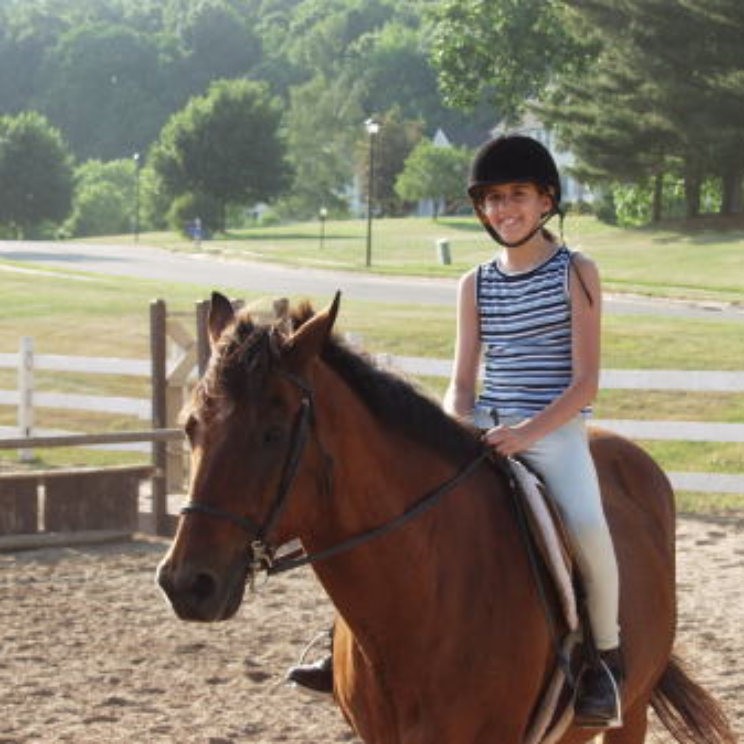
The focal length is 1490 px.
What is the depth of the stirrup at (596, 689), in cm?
456.6
